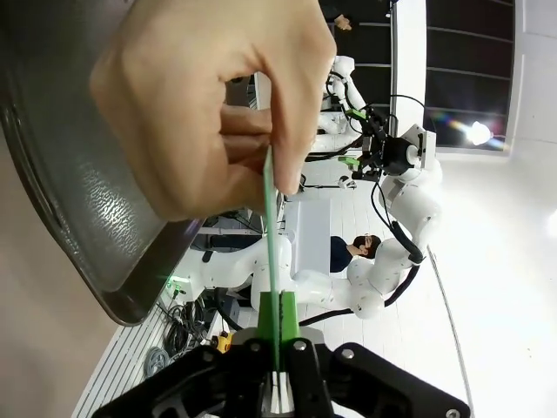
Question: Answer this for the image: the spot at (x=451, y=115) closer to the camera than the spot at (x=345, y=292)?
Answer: no

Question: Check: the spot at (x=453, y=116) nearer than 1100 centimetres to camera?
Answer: yes

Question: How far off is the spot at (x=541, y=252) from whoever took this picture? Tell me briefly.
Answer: The camera sees the spot at (x=541, y=252) at a depth of 293 centimetres.

